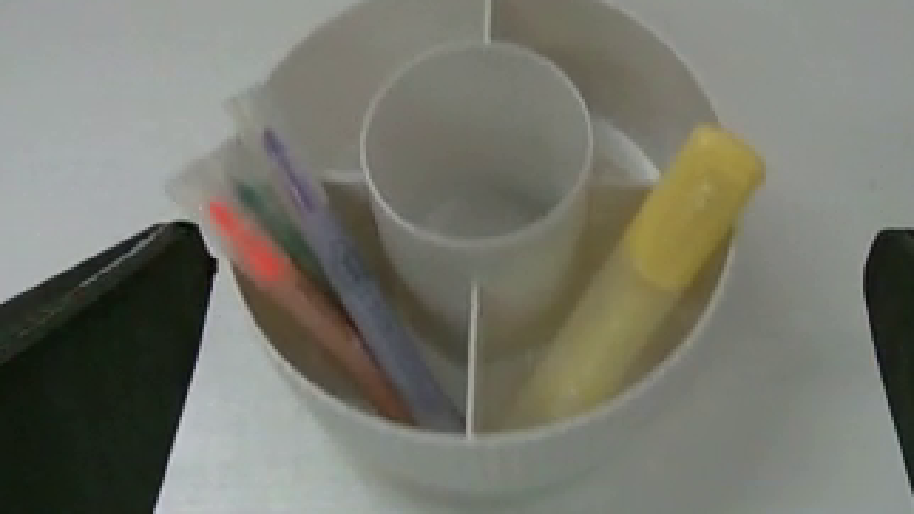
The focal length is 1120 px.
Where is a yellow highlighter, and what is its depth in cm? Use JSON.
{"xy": [713, 177], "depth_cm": 29.8}
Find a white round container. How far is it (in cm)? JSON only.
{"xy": [642, 97], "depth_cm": 36.9}
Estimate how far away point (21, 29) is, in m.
0.46
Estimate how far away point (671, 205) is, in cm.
30.3
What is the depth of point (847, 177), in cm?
42.6
